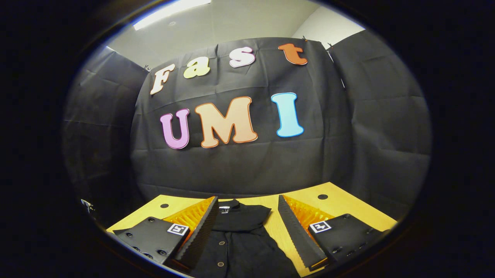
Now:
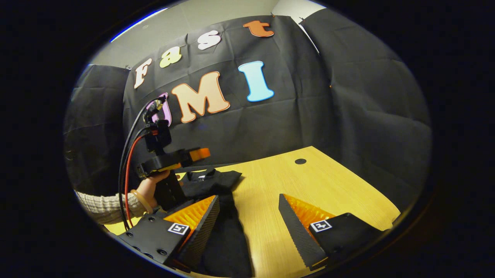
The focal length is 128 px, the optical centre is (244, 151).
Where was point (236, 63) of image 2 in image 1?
[269, 91]
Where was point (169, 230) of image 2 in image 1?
on the gripper
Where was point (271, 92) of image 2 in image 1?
[301, 129]
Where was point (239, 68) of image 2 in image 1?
[272, 98]
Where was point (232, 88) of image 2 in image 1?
[263, 119]
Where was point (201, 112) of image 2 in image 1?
[225, 140]
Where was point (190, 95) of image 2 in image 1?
[216, 118]
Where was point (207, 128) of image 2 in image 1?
[228, 157]
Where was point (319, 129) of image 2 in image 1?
[338, 167]
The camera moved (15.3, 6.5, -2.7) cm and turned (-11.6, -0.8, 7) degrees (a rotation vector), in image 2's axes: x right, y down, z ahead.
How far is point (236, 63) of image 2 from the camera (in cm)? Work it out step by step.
Match in image 1: (269, 91)
Lens distortion: too large to triangulate
Depth ≈ 60.9 cm
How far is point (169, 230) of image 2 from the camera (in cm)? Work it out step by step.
Match in image 1: it moves with the camera, so can't triangulate
Depth ≈ 6.0 cm
